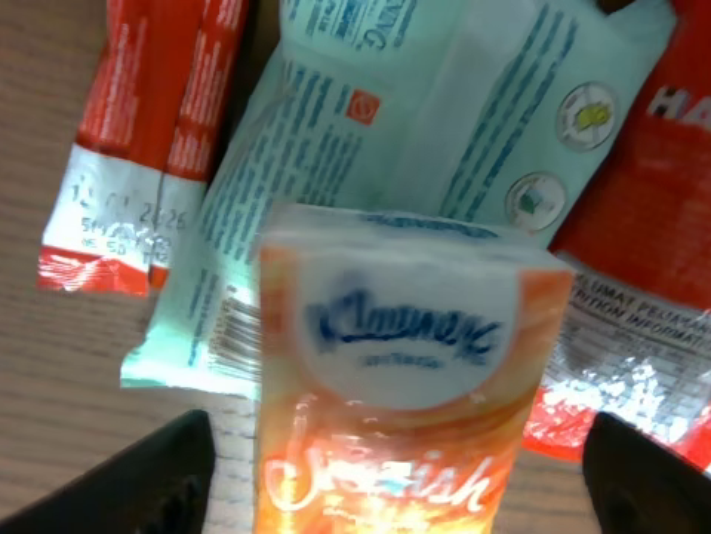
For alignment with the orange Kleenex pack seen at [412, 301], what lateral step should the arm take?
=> For the orange Kleenex pack: 0.004 m right.
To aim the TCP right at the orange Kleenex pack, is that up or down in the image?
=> Shift up, then it points at the orange Kleenex pack.
